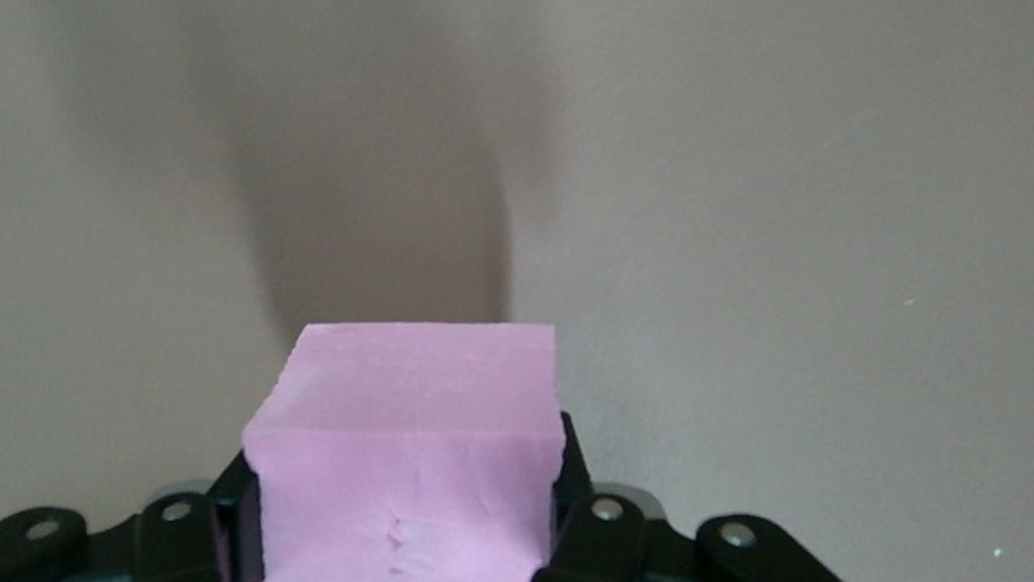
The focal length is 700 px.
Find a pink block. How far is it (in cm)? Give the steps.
Position in the image: (405, 443)
Endpoints: (261, 478), (554, 478)
Size in pixels = 554 − 261 = 293 px
Real size ≈ 5.4 cm
Depth = focal length × real size ÷ size in pixels = 700 × 5.4 ÷ 293 = 12.9 cm
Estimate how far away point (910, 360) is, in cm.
22.5
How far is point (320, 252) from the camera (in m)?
0.215
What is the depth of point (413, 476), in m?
0.127
